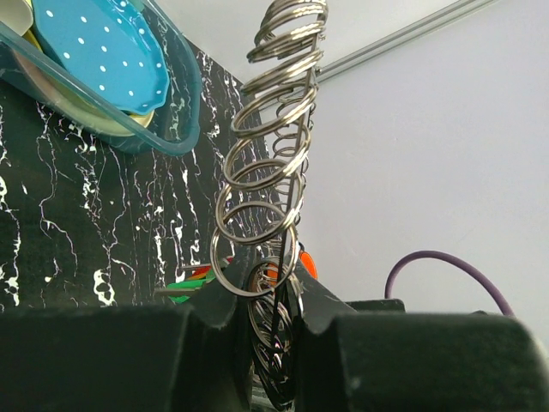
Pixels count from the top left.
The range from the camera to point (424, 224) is 0.800 m.
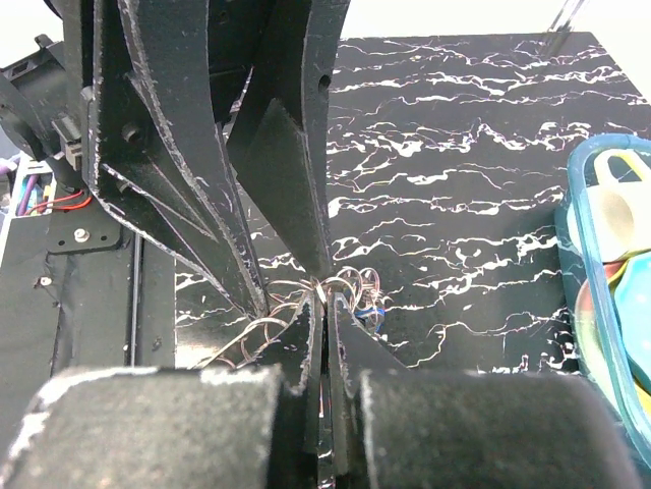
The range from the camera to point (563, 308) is 0.419 m.
